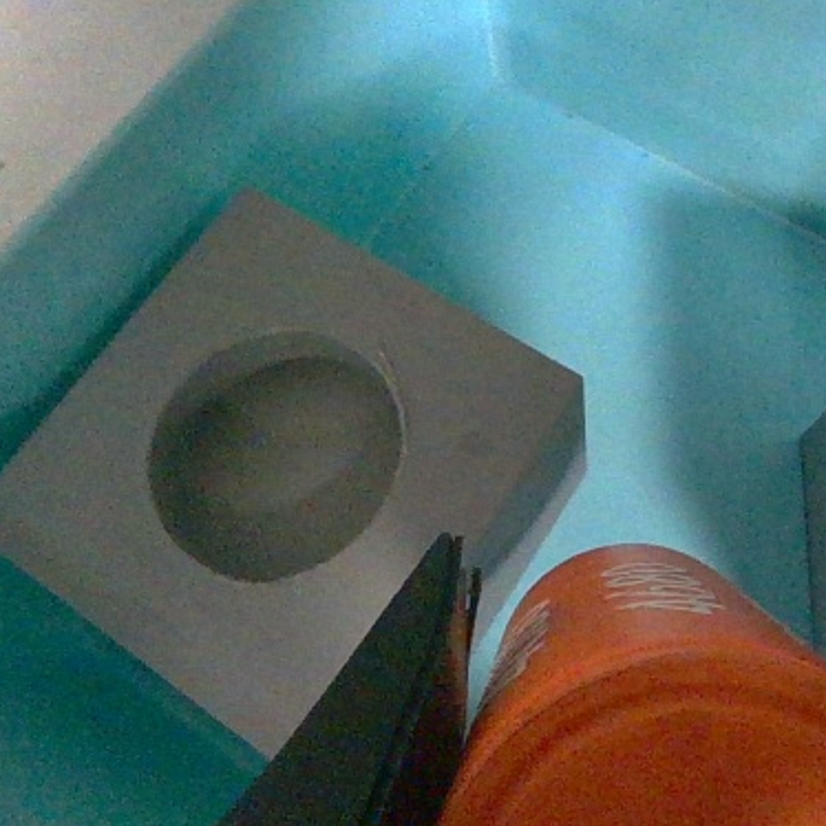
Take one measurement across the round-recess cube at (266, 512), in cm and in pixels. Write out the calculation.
Actual size ≈ 9.1 cm
Edges: (148, 666), (434, 296)
Apparent size = sqrt((434 - 148)^2 + (666 - 296)^2) = 468 px
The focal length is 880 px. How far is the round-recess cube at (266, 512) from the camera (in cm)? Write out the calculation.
Depth = focal length * actual size / apparent size = 880 * 9.1 / 468 = 17.1 cm
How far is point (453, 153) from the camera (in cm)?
29.8
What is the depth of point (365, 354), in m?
0.18
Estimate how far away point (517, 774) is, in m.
0.07
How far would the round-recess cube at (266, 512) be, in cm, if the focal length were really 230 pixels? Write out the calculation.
Depth = focal length * actual size / apparent size = 230 * 9.1 / 468 = 4.5 cm
